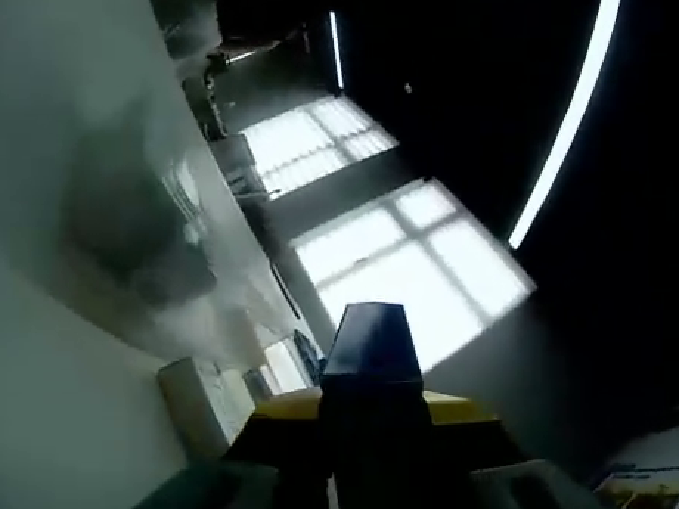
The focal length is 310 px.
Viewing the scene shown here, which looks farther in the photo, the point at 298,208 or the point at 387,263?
the point at 298,208

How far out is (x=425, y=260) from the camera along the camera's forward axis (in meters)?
2.573

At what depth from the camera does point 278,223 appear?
2986 millimetres

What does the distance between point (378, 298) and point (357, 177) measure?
1386 mm

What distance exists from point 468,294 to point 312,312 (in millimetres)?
1266

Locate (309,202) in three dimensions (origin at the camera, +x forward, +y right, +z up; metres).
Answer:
(3.090, -0.308, 0.512)

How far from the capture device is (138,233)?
161 mm

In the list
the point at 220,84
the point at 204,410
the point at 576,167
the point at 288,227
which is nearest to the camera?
the point at 204,410

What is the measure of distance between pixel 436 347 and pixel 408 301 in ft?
1.421

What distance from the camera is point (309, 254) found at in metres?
2.772

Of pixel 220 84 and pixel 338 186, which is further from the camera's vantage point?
pixel 220 84

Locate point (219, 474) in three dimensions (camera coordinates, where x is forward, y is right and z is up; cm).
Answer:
(5.8, -3.1, -5.3)

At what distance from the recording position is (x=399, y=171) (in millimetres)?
3177

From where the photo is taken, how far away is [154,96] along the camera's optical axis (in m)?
0.420

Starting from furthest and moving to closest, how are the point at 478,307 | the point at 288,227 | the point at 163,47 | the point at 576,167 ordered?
1. the point at 288,227
2. the point at 478,307
3. the point at 576,167
4. the point at 163,47

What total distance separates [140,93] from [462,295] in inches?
96.37

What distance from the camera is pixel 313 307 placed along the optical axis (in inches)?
97.56

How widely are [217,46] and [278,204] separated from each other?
209.8cm

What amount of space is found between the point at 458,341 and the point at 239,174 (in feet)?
8.125

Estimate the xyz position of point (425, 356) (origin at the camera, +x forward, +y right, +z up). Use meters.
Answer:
(2.139, 0.616, -0.752)

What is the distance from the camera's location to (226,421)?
15.3 centimetres

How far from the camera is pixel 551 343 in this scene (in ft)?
6.522
